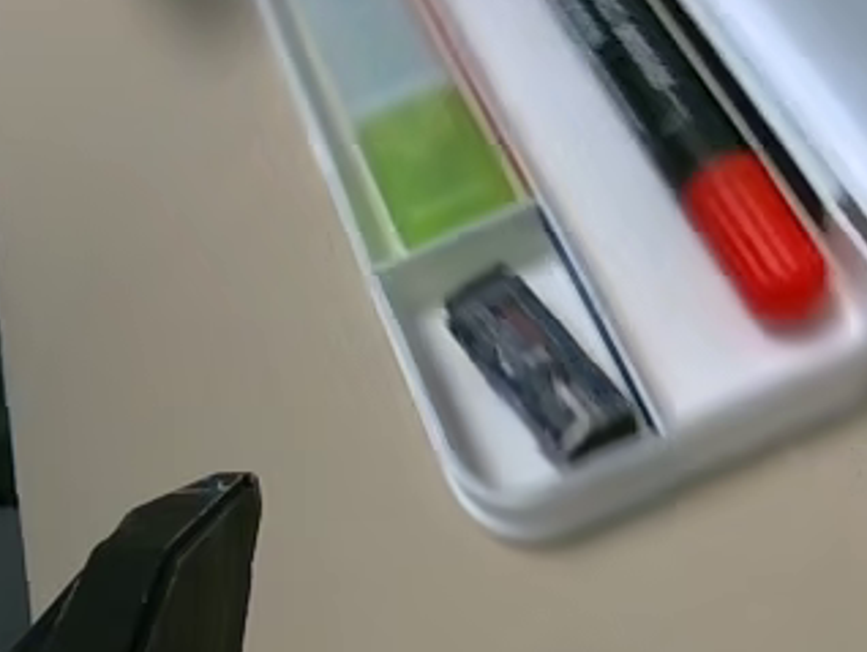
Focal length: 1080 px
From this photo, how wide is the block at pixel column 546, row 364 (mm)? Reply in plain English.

Around 17 mm, I'd say.

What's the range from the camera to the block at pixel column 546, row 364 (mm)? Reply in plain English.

Roughly 199 mm from the viewpoint.

